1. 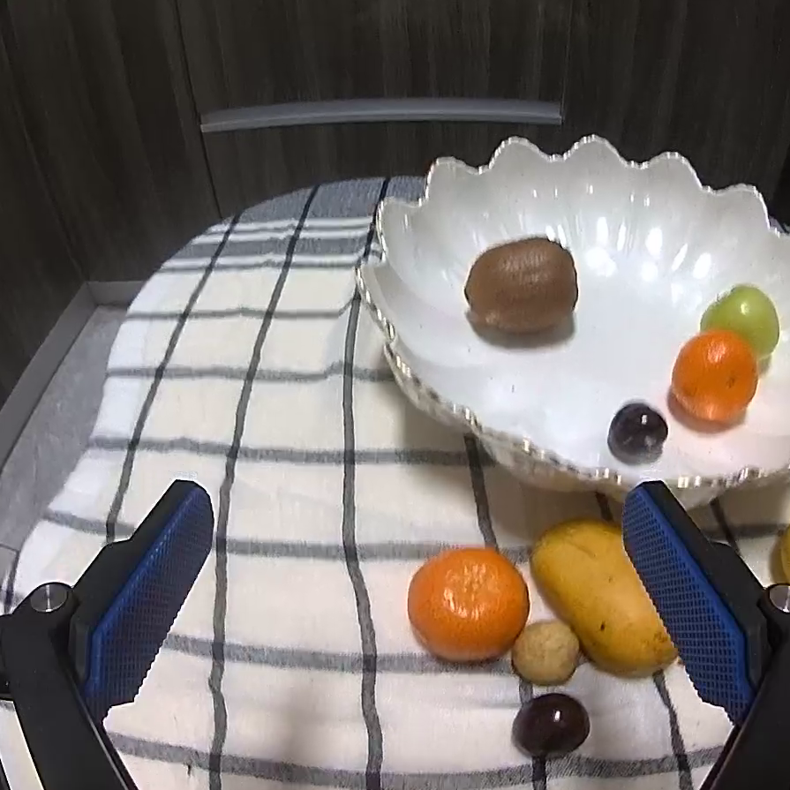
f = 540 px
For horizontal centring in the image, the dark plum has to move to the left.
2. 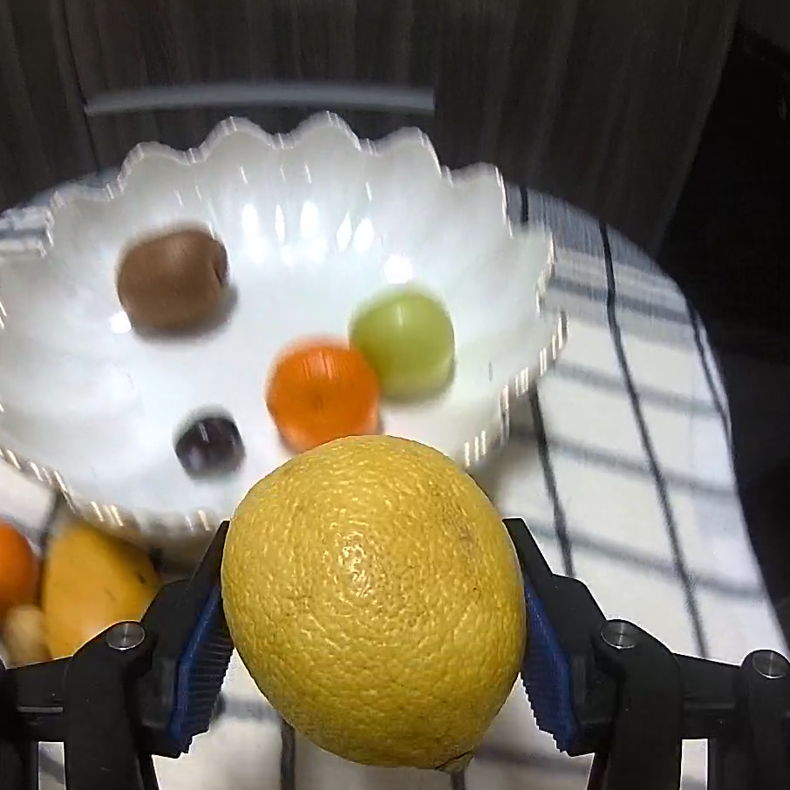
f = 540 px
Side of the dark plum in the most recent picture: left.
